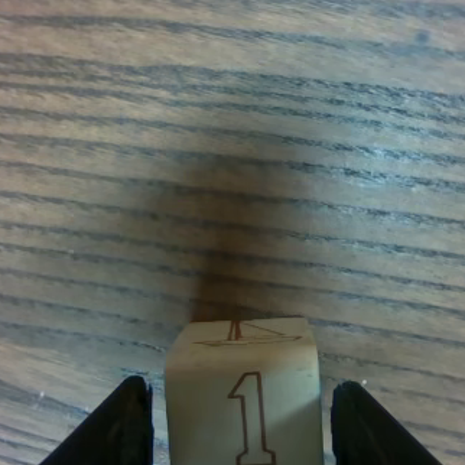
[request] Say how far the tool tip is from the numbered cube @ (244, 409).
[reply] 0.4 in
